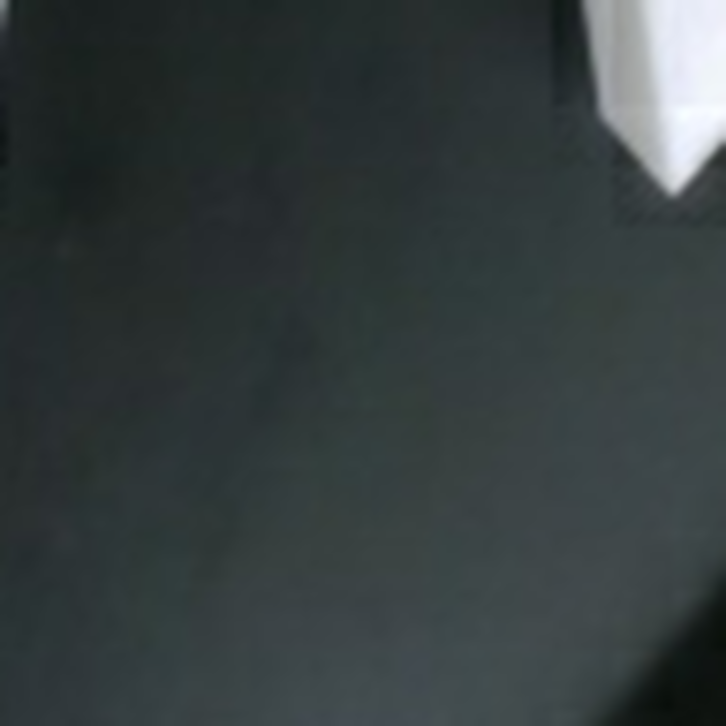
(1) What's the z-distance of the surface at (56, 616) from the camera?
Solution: Roughly 198 mm.
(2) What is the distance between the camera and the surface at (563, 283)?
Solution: Roughly 196 mm.
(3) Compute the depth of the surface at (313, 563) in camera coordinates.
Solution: Roughly 200 mm.
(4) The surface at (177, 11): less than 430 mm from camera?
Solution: Yes.
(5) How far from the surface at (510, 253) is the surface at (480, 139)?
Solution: Roughly 12 mm.
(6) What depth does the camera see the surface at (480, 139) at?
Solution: Roughly 191 mm.
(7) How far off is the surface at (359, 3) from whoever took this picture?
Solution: Roughly 186 mm.
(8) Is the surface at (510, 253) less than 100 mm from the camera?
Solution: No.
